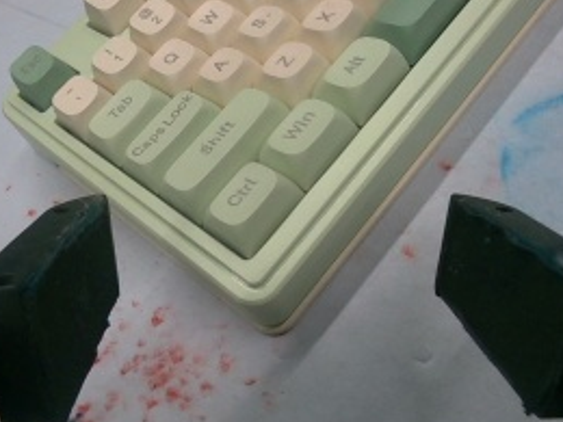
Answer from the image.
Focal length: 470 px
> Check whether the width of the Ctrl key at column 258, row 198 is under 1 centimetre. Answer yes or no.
no
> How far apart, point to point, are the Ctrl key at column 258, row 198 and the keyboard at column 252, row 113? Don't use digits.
three centimetres
